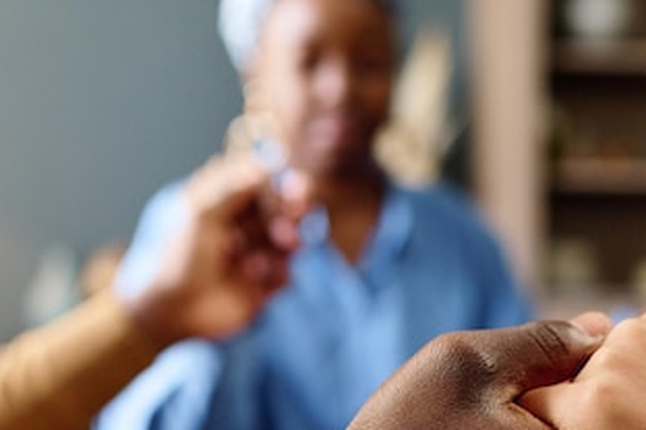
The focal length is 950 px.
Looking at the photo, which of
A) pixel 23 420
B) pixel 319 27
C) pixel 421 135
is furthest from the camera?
pixel 421 135

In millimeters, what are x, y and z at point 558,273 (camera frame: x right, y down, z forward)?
(770, 193, 3090)

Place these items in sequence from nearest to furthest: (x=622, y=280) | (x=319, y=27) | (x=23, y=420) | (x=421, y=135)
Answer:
(x=23, y=420), (x=319, y=27), (x=421, y=135), (x=622, y=280)

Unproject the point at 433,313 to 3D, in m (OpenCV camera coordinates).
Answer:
(0.19, 0.17, 1.59)

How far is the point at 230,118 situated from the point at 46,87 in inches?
21.4

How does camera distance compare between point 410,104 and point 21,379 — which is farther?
point 410,104

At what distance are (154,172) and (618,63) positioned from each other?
153 centimetres

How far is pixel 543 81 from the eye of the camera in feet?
9.71

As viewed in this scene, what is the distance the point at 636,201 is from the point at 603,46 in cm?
59

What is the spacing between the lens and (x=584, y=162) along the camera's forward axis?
3154 mm

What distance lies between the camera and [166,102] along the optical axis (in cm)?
290

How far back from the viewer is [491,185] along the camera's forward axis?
2960mm

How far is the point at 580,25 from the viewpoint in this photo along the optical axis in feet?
10.2

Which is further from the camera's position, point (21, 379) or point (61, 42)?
point (61, 42)

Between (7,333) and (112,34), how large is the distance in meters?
0.94

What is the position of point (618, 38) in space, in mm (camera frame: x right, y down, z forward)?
(978, -584, 3179)

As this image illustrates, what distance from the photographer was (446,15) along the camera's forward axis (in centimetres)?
304

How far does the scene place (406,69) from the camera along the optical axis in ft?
9.61

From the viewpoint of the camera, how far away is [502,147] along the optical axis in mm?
2925

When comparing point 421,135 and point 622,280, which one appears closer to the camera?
point 421,135

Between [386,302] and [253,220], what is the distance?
519mm

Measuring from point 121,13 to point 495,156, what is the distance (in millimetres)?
1206

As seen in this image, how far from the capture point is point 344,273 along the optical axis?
5.23ft
